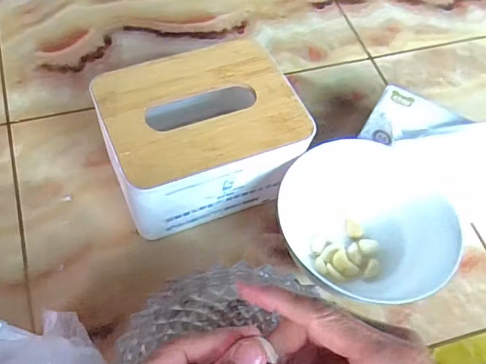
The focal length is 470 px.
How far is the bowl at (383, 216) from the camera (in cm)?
40.0
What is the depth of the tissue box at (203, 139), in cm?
41.2
